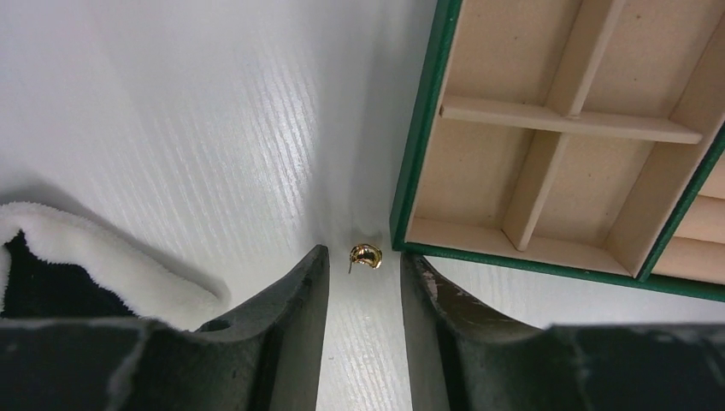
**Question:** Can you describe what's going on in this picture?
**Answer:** Two dark gripper fingers are positioned on either side of a tiny gold piece that looks like an earring, lying on a white surface. To the right is a green-edged box with tan compartments, and at the left is something fuzzy and white with a black middle.

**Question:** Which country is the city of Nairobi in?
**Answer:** Nairobi is in Kenya.

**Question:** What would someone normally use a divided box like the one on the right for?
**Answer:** It is normally used to keep small items such as jewelry sorted and stored.

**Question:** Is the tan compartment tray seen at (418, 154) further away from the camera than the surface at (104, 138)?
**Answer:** no

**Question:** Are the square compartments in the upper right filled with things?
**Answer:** No, the square compartments that can be seen are empty.

